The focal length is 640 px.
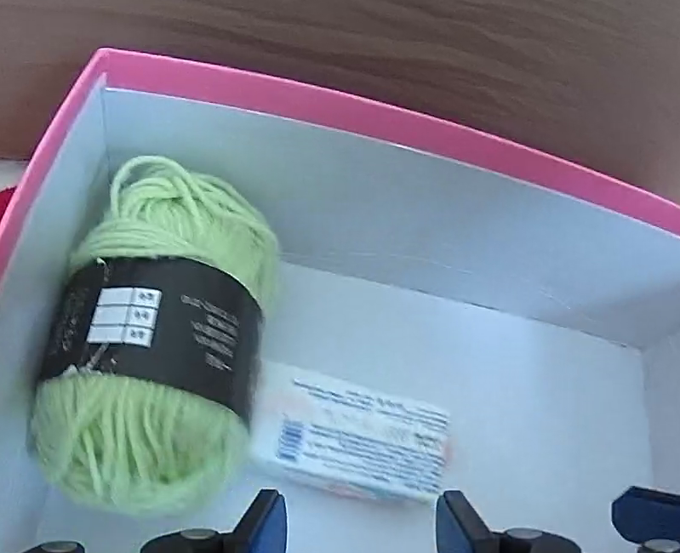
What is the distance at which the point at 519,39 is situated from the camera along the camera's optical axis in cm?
23.5

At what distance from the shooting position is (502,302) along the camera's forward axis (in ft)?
0.975

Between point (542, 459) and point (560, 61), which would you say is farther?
point (542, 459)

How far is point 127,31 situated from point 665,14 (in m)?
0.216

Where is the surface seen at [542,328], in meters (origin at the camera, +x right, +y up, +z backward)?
(0.101, -0.025, -0.306)

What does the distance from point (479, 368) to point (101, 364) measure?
0.174 meters

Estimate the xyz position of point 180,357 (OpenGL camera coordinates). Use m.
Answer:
(-0.047, -0.023, -0.184)

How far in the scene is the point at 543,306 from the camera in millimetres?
294

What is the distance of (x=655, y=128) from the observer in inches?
10.47

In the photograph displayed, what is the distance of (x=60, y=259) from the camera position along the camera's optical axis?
197mm

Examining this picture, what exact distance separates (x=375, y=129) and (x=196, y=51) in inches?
3.18

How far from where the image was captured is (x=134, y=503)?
0.175 meters

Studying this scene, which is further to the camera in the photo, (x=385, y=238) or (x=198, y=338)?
(x=385, y=238)

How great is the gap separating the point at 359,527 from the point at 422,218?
0.125 m

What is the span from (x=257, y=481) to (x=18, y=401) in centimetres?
9.9

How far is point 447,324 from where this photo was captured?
0.965 ft

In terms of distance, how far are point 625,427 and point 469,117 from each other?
170mm

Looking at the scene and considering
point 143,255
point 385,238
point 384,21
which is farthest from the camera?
point 385,238

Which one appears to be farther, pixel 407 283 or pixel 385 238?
pixel 407 283

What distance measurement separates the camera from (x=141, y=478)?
0.173m

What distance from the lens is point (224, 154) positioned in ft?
0.742

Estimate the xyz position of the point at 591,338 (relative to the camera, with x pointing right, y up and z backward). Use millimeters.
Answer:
(131, -30, -311)

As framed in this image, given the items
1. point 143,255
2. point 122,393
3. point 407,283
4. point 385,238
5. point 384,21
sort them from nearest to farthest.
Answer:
point 122,393 < point 143,255 < point 384,21 < point 385,238 < point 407,283
